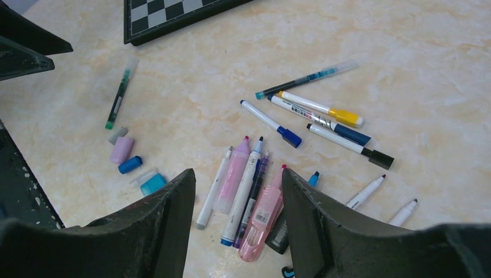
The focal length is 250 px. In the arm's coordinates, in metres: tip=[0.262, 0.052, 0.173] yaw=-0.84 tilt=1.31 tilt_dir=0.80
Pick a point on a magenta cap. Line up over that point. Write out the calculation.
Magenta cap: pixel (123, 146)
Where the gripper would land: (272, 214)
Gap right in the image ≈ -0.216 m
Gap up in the image ≈ 0.104 m
Image right, in the arm's axes = (cos(yaw), sin(yaw)) = (cos(-0.84), sin(-0.84)) = (0.667, -0.745)
Image up, in the arm's axes = (-sin(yaw), cos(yaw)) = (0.745, 0.667)
Move = gap right × image right + gap up × image up = -0.216 × (0.667, -0.745) + 0.104 × (0.745, 0.667) = (-0.067, 0.230) m
Goal = tip + move = (0.262, 0.052) + (-0.067, 0.230) = (0.195, 0.282) m
Length of the move = √((-0.067)² + 0.230²) = 0.240 m
Lined up to begin with (within 0.02 m)? 0.240 ≥ 0.02, so no
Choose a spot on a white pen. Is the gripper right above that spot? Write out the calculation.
White pen: pixel (201, 220)
Where the gripper would land: (272, 214)
Gap right in the image ≈ -0.087 m
Gap up in the image ≈ -0.004 m
Image right, in the arm's axes = (cos(yaw), sin(yaw)) = (cos(-0.84), sin(-0.84)) = (0.667, -0.745)
Image up, in the arm's axes = (-sin(yaw), cos(yaw)) = (0.745, 0.667)
Move = gap right × image right + gap up × image up = -0.087 × (0.667, -0.745) + (-0.004) × (0.745, 0.667) = (-0.061, 0.062) m
Goal = tip + move = (0.262, 0.052) + (-0.061, 0.062) = (0.201, 0.114) m
Length of the move = √((-0.061)² + 0.062²) = 0.087 m
Lined up (within 0.02 m)? 0.087 ≥ 0.02, so no
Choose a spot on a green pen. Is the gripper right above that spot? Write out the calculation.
Green pen: pixel (132, 63)
Where the gripper would land: (272, 214)
Gap right in the image ≈ -0.248 m
Gap up in the image ≈ 0.277 m
Image right, in the arm's axes = (cos(yaw), sin(yaw)) = (cos(-0.84), sin(-0.84)) = (0.667, -0.745)
Image up, in the arm's axes = (-sin(yaw), cos(yaw)) = (0.745, 0.667)
Move = gap right × image right + gap up × image up = -0.248 × (0.667, -0.745) + 0.277 × (0.745, 0.667) = (0.041, 0.370) m
Goal = tip + move = (0.262, 0.052) + (0.041, 0.370) = (0.303, 0.422) m
Length of the move = √(0.041² + 0.370²) = 0.372 m
Lined up (within 0.02 m)? 0.372 ≥ 0.02, so no
